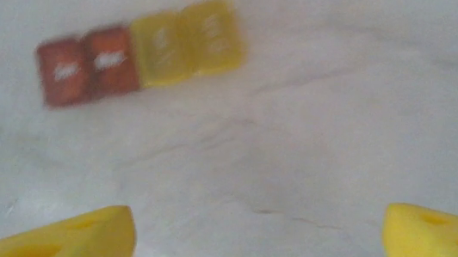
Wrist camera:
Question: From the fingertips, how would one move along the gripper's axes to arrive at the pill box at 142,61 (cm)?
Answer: left 6.5, then up 0.6, then forward 11.0

